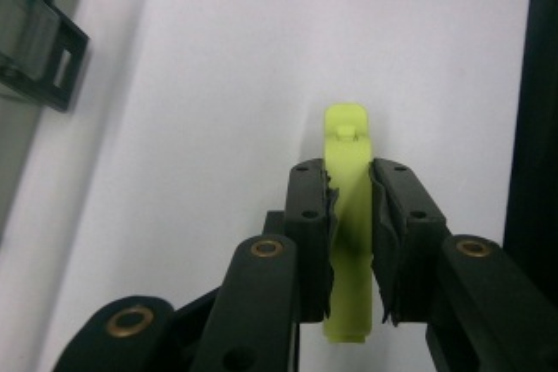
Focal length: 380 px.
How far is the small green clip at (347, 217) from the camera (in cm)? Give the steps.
True size ≈ 6.5 cm
Edges: (347, 104), (347, 341)
Apparent size = 341 − 104 = 237 px
Distance = focal length × true size ÷ apparent size = 380 × 6.5 ÷ 237 = 10.4 cm
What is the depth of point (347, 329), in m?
0.100
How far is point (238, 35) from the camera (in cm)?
13.4
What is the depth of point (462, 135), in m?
0.134
